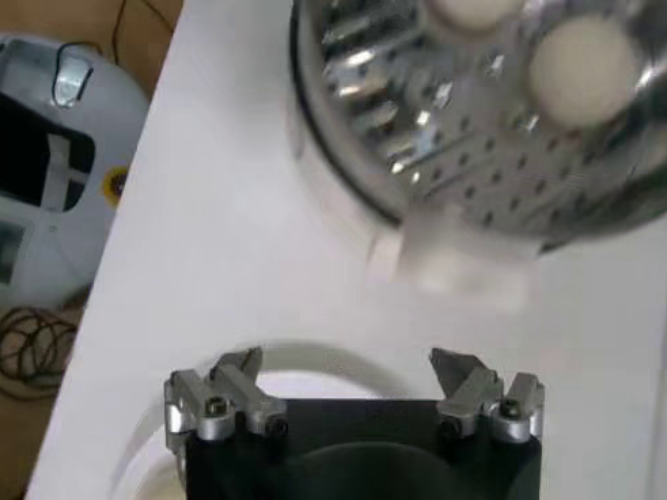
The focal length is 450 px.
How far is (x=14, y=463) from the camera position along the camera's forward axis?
1.010 m

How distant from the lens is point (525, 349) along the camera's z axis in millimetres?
470

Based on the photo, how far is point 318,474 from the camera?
129 millimetres

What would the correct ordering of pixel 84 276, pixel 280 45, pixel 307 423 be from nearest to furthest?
pixel 307 423, pixel 280 45, pixel 84 276

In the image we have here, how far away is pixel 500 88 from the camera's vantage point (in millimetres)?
338

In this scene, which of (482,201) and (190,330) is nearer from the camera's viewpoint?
(482,201)

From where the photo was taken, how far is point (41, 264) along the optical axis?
88.0 cm

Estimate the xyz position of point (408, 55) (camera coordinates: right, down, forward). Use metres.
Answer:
(0.055, -0.144, 0.330)

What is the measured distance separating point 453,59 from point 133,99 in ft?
2.869

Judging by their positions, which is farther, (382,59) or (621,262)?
(621,262)

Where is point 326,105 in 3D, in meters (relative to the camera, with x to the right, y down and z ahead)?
(-0.004, -0.085, 0.261)

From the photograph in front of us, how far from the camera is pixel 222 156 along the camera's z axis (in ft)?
1.485

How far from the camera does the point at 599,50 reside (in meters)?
0.302

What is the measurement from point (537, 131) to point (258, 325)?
0.297 m

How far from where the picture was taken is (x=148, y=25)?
3.986 feet

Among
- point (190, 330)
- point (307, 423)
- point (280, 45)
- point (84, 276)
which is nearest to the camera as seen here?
point (307, 423)

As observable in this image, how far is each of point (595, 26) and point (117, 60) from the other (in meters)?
1.228

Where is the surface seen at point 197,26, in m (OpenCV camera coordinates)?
(-0.145, -0.237, 0.468)

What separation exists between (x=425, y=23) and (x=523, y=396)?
0.283m

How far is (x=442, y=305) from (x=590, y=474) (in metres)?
0.235

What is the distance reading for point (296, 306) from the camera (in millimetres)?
443

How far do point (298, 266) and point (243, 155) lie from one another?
127 millimetres

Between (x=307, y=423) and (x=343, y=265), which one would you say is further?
(x=343, y=265)
